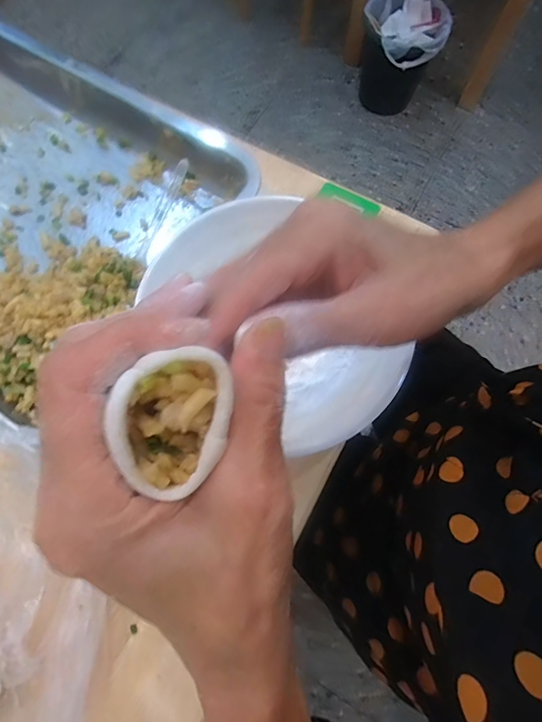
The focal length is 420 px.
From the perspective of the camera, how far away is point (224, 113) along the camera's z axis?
1.289 m

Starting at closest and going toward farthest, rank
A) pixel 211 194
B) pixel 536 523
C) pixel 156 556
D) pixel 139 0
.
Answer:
1. pixel 156 556
2. pixel 536 523
3. pixel 211 194
4. pixel 139 0

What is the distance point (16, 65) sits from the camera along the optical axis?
1.330ft

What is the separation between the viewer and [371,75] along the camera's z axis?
1337 mm

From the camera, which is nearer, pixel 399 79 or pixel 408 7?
pixel 408 7

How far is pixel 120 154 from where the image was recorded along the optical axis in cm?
40.5

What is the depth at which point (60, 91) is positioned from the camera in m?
0.402

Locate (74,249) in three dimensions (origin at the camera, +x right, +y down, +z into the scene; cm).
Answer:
(-17.8, -10.2, 37.2)

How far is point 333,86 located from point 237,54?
35.2 centimetres

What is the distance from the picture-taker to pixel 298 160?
124.0 cm

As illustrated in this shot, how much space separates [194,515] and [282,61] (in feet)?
5.451

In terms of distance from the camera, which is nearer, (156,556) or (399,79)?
(156,556)

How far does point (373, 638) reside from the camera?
39.6cm

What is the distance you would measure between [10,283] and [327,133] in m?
1.242

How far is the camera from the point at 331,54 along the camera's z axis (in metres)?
1.393

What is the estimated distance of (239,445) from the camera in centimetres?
13.5

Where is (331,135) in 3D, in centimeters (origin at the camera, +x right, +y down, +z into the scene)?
(19.8, -73.9, 129.9)

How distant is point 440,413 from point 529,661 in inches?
10.47

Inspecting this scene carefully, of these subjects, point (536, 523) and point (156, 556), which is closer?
point (156, 556)

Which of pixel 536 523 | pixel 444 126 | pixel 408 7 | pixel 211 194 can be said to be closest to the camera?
pixel 536 523

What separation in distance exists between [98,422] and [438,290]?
0.134 meters

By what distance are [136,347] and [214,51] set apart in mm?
1609

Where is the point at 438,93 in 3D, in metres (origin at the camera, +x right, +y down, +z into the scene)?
(0.567, -0.907, 1.333)
